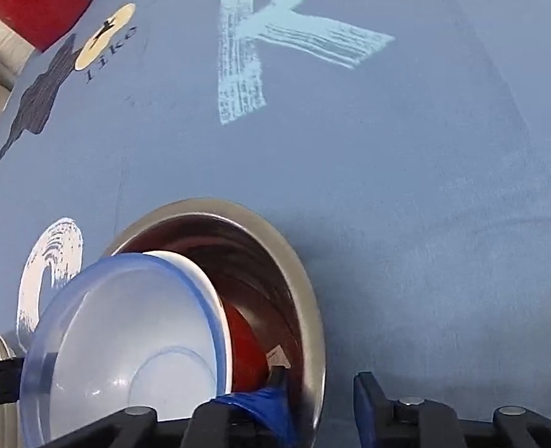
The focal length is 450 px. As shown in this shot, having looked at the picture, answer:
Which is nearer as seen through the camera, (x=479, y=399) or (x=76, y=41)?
(x=479, y=399)

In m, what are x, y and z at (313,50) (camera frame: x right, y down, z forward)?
(0.021, -0.107, 0.268)

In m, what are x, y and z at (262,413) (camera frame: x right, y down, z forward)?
(-0.004, 0.045, 0.103)

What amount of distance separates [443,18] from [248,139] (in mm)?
130

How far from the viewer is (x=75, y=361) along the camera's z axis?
0.159 m

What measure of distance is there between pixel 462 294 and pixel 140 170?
0.773 feet

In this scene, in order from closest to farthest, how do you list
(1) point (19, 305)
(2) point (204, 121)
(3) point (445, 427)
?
(3) point (445, 427) → (2) point (204, 121) → (1) point (19, 305)

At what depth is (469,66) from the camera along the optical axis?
20.0 cm

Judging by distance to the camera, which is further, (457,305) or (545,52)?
(545,52)

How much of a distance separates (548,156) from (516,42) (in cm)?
7.0

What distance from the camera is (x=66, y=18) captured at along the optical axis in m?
0.661

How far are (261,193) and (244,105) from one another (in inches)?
2.84

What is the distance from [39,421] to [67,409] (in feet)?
0.042

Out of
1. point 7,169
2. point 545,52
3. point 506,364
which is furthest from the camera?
point 7,169

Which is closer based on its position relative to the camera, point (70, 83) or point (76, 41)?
point (70, 83)

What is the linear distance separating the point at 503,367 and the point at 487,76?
0.437 feet

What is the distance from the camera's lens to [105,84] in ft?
1.422

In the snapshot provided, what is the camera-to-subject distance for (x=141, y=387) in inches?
6.16

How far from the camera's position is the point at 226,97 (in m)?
0.294

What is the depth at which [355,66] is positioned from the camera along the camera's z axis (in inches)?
9.53

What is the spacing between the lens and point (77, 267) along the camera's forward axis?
0.314 m

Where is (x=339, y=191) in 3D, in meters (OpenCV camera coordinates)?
(0.029, -0.015, 0.211)

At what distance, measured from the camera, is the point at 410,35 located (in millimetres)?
231
